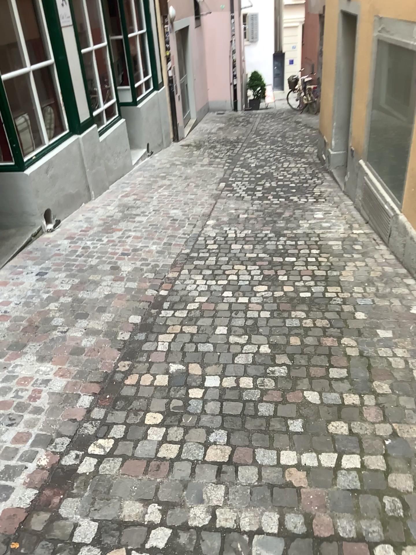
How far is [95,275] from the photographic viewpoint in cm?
372

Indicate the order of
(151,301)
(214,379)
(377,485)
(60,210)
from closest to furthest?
(377,485) < (214,379) < (151,301) < (60,210)

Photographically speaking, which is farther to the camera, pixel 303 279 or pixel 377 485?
pixel 303 279

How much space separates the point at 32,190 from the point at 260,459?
369cm

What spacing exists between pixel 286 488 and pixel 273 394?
1.88ft

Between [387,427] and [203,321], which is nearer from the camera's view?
[387,427]

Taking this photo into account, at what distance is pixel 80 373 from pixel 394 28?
3711 mm

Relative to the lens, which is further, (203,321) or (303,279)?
(303,279)

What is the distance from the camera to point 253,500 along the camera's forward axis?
1.80 meters

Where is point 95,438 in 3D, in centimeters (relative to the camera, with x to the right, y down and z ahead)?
(-52, 77, 214)

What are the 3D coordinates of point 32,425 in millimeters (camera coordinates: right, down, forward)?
(-841, 739, 2219)

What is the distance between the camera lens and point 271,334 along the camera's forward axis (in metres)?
2.89

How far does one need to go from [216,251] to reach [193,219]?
82cm

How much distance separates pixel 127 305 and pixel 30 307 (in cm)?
69

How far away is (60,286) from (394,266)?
104 inches

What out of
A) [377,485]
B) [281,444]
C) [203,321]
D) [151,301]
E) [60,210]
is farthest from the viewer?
[60,210]

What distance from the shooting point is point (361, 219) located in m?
4.63

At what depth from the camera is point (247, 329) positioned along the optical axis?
116 inches

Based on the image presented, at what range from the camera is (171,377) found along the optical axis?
100 inches

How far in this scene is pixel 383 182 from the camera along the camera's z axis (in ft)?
14.0

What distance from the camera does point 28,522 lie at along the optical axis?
5.77ft

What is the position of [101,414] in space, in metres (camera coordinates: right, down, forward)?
(-0.52, 0.71, 2.29)

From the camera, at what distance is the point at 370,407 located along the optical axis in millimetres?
2221
